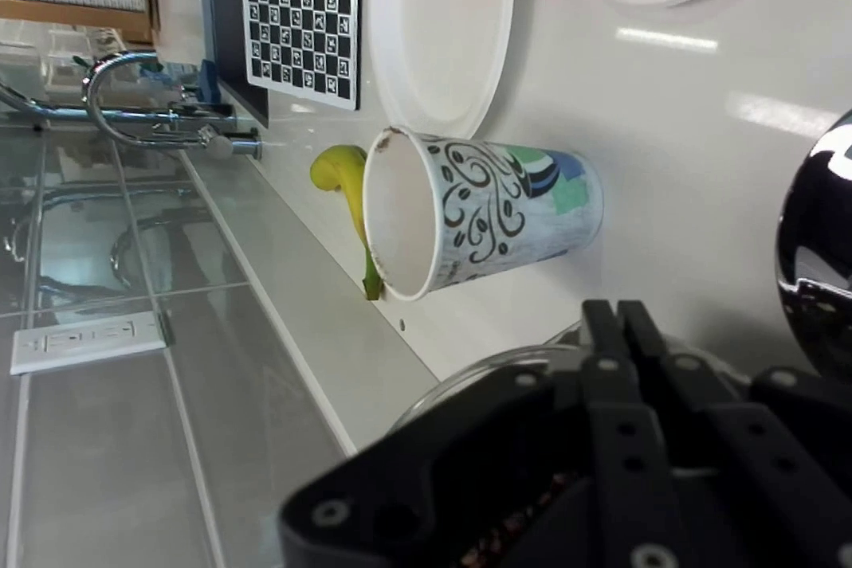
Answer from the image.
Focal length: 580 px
The paper cup at (480,208) and the small white plate at (438,33) are 24.6cm apart.
Physically, the paper cup is about 12.5cm in length.
Edge to edge, the paper cup spans 6.8cm.
